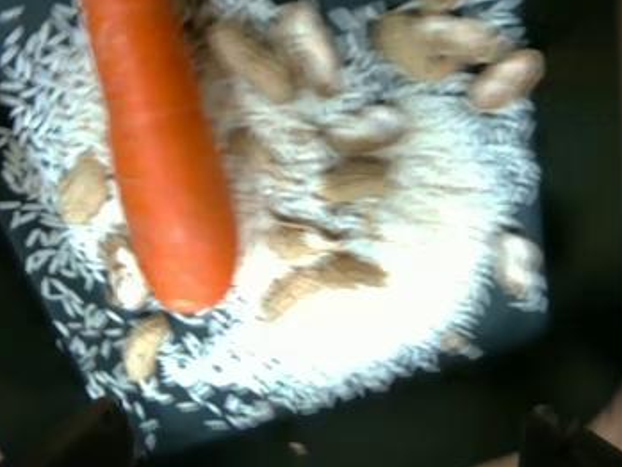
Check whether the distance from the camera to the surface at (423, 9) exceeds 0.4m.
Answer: Nope.
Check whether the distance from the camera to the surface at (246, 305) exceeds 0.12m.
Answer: Yep.
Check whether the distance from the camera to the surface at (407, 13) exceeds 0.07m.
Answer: Yep.
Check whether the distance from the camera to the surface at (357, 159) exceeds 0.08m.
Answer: Yep.
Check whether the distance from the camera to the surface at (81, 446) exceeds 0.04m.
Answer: Yep.
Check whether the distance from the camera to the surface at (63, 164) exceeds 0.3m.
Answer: Nope.
